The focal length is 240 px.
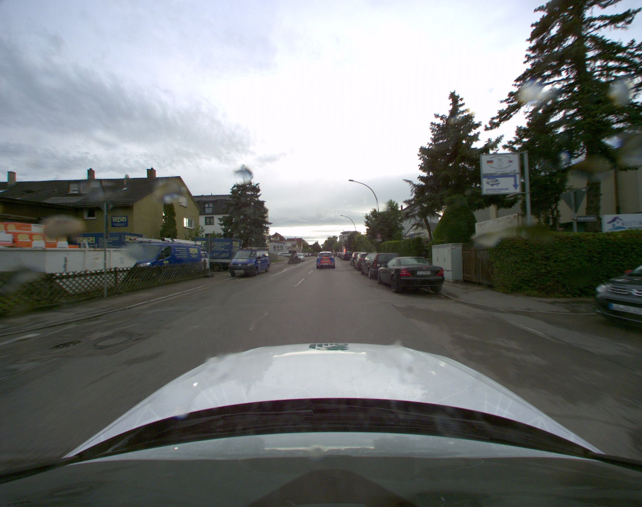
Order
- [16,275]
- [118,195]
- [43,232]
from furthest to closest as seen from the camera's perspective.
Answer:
1. [118,195]
2. [43,232]
3. [16,275]

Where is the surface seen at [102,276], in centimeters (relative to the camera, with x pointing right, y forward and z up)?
(-955, 1027, -104)

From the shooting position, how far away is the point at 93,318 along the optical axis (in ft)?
22.2

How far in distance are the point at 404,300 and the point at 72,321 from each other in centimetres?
912

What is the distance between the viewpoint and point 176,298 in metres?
8.88

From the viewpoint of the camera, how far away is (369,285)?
1008 cm

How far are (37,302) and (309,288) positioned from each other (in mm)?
8699

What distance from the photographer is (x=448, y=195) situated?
1509 centimetres

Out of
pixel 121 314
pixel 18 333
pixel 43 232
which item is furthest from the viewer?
pixel 43 232

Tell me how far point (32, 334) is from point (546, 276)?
13.4 m

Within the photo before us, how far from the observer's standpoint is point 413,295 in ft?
25.7

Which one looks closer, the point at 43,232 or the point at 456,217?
the point at 456,217

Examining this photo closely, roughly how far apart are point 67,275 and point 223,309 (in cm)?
666

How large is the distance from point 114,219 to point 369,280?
24.2 meters

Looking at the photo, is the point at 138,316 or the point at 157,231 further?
the point at 157,231

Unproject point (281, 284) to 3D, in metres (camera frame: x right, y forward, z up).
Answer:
(-2.13, 11.63, -1.53)

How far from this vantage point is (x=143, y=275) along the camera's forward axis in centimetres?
1148

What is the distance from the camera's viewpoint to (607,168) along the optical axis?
11.0m

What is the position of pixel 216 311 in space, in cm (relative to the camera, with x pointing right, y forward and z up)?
(-295, 652, -159)

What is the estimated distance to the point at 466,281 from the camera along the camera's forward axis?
10288mm

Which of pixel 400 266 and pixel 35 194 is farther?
pixel 35 194

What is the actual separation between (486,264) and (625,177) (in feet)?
34.7

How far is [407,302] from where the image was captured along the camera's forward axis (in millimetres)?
6818
